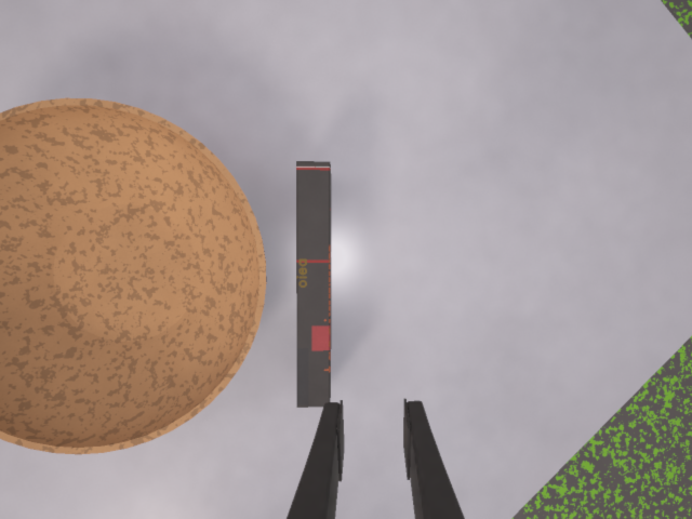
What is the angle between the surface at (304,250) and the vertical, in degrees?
roughly 90 degrees
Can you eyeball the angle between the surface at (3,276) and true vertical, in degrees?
roughly 59 degrees
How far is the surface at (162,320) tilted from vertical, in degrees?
roughly 90 degrees
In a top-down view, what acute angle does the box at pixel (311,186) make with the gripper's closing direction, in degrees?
roughly 89 degrees
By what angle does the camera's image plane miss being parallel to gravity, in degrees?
roughly 88 degrees
